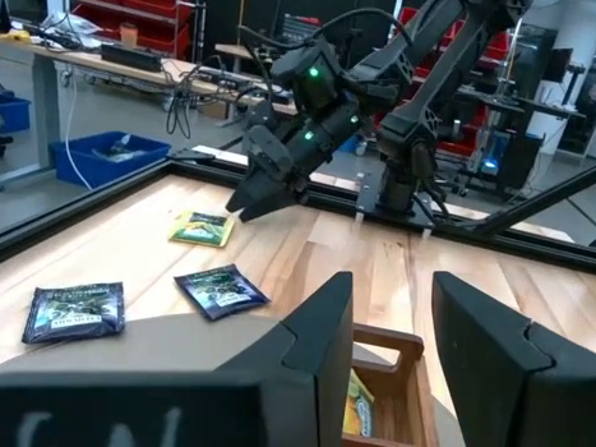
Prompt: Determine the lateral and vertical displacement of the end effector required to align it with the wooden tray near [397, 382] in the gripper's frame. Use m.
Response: right 0.019 m / down 0.159 m

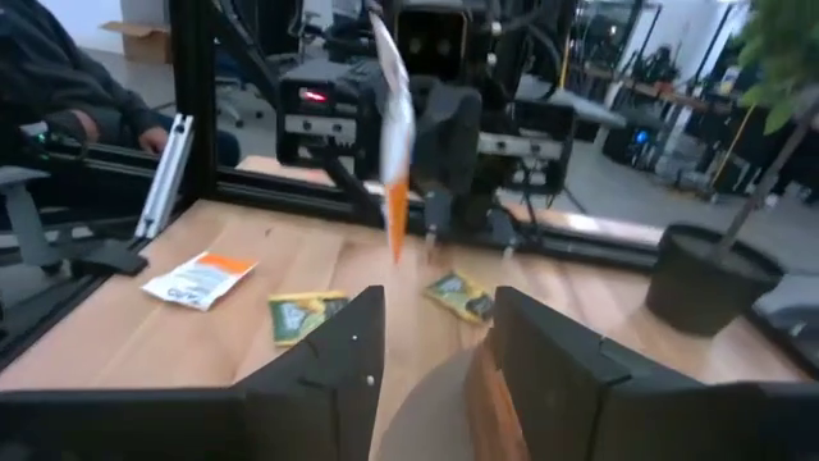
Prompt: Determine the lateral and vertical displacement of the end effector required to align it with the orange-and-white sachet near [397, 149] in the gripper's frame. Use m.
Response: left 0.015 m / up 0.027 m

